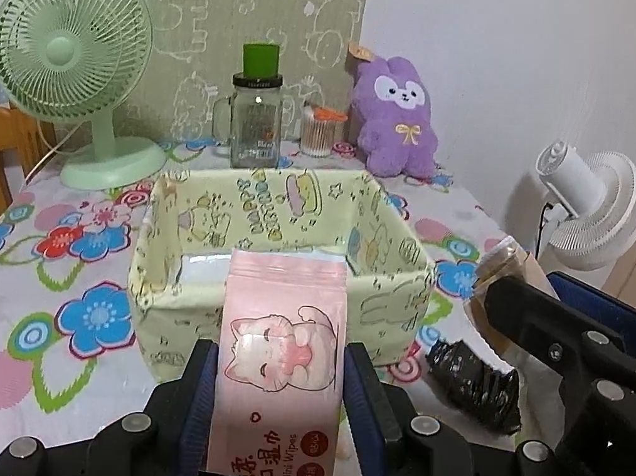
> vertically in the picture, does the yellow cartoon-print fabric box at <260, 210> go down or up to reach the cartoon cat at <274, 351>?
down
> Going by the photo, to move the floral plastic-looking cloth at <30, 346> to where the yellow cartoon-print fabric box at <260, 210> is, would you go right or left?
right
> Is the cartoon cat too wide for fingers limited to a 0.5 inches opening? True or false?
true
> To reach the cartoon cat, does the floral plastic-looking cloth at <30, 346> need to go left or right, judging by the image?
right
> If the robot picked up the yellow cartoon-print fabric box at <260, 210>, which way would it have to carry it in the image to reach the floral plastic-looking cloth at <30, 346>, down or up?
down
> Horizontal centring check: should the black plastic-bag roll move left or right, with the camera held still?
left
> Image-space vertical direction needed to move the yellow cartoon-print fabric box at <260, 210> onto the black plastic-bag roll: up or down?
down
